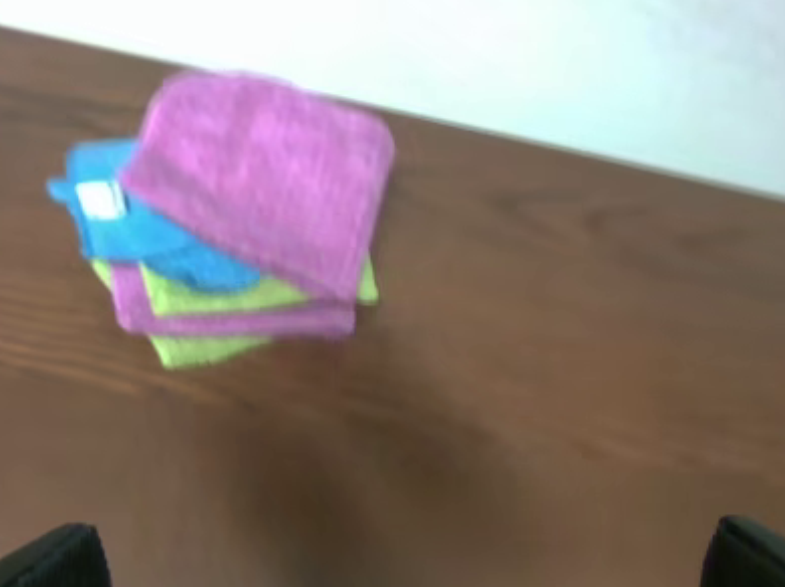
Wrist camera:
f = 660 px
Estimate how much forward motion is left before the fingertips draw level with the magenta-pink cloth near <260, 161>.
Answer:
Looks like 34.1 centimetres.
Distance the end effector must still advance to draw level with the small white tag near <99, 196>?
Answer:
Something like 33.7 centimetres.
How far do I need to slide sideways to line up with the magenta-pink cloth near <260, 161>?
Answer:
8.4 centimetres to the left, roughly.
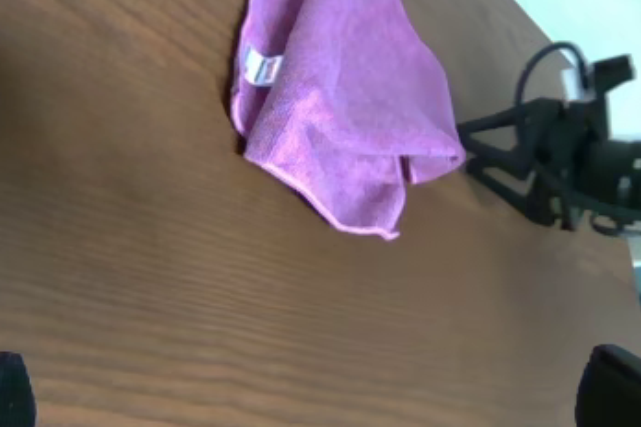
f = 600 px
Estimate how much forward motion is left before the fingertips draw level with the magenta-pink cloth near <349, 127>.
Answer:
Looks like 27.4 centimetres.
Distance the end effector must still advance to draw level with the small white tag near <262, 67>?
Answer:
Something like 28.3 centimetres.
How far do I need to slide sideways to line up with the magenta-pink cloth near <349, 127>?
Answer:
3.4 centimetres to the right, roughly.
